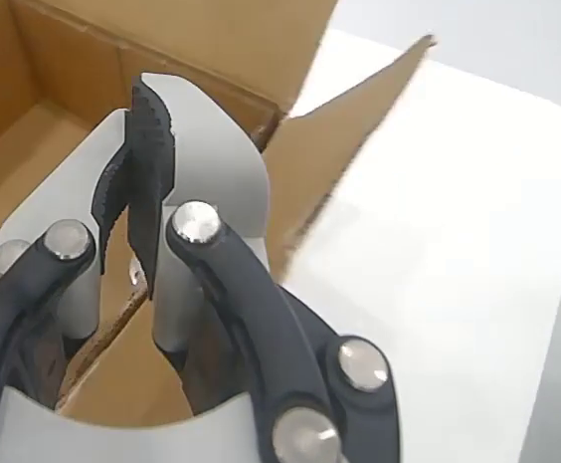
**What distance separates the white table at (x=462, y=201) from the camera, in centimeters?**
~50.7cm

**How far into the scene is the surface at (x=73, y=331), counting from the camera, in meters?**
~0.088m

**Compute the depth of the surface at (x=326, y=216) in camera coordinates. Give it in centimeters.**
~48.3cm

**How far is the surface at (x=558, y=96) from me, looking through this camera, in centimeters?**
~144.0cm

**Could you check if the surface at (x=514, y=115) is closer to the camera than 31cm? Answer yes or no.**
No

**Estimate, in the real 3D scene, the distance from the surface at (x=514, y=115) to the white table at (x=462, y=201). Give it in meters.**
~0.134m

